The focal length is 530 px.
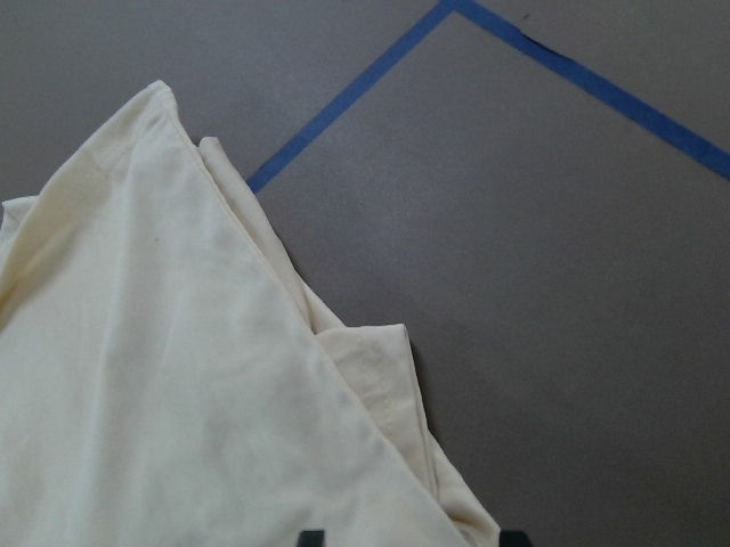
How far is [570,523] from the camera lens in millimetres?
181

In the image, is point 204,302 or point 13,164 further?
point 13,164

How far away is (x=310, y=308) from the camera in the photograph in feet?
0.76

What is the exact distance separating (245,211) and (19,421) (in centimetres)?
14.1

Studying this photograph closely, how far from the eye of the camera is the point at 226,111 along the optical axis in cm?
28.5

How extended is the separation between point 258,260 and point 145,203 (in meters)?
0.07

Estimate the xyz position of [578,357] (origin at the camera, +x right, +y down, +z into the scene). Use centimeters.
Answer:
(8.0, 3.2, 19.8)

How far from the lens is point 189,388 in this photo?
220 mm

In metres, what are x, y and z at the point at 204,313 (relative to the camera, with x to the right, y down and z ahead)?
(-0.070, 0.018, 0.228)

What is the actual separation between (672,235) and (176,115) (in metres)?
0.23

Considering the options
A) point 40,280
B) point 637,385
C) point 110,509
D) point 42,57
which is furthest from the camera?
point 42,57

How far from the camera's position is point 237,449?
0.21 m

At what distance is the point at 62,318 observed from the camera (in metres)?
0.26

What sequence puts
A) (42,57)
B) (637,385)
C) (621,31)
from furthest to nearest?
1. (42,57)
2. (621,31)
3. (637,385)

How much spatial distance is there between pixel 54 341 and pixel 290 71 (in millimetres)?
181

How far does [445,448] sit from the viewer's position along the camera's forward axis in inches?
7.85

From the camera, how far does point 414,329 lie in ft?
0.71

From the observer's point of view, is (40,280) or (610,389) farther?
(40,280)

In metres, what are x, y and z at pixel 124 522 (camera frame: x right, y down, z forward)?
(-0.098, 0.101, 0.212)

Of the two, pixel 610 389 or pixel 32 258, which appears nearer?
pixel 610 389

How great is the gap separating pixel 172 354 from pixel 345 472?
90 millimetres

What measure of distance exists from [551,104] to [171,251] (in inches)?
7.26

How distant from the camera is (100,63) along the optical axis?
325 mm
